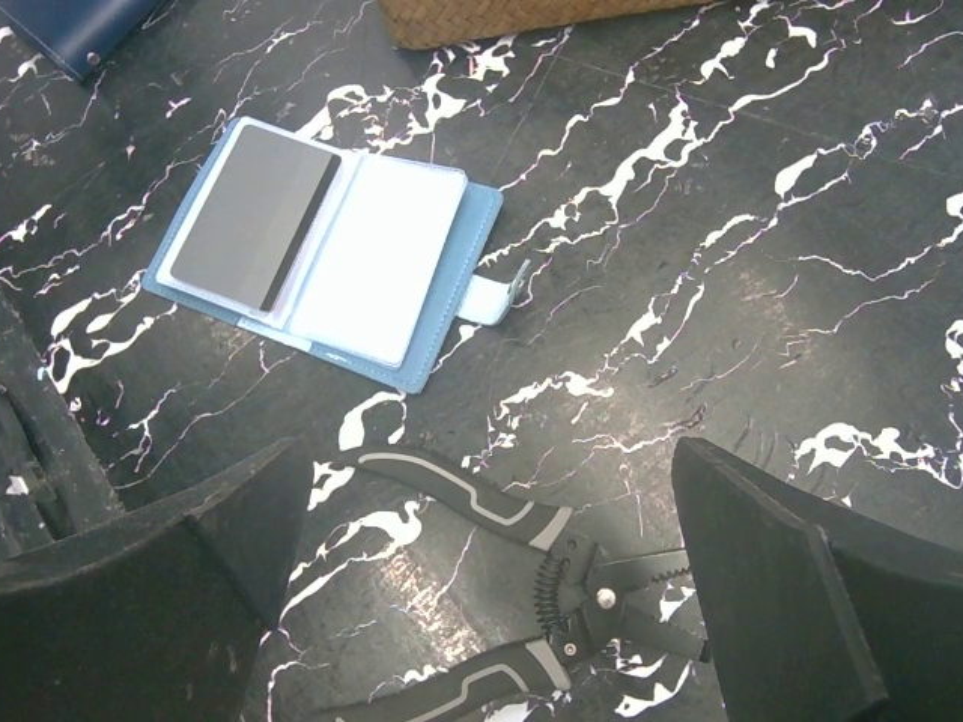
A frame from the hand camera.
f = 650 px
Input: If this photo were printed on clear film and viewed from the back, would the thin credit card at (270, 184) be on the left or right of the navy wallet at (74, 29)?
Output: left
Input: Would moving the thin credit card at (270, 184) a bit to the left, as the camera sees it, bring it sideways closer to the navy wallet?
Output: yes
Input: After a quarter turn clockwise of the image, which of the thin credit card at (270, 184) or the navy wallet lies closer to the right edge?
Output: the navy wallet
